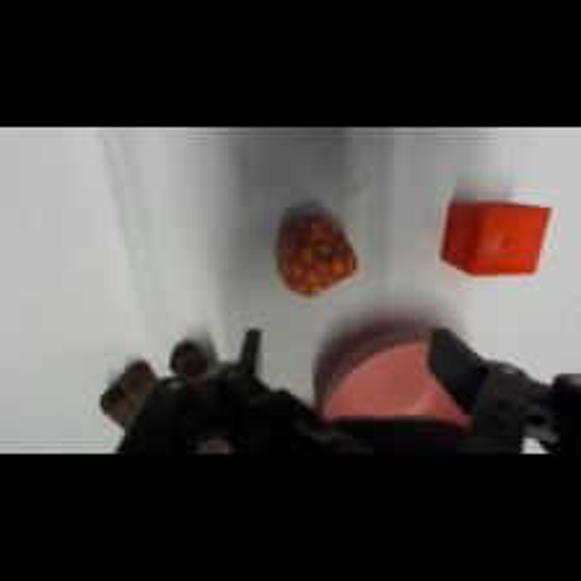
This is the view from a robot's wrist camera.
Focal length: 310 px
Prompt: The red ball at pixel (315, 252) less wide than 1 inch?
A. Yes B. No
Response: B

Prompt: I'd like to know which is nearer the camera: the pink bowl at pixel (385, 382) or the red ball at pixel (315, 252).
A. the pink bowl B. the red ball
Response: B

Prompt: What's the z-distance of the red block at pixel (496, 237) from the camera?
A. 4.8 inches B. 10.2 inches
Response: B

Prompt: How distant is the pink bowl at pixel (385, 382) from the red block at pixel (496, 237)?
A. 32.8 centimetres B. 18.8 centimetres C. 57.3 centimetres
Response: B

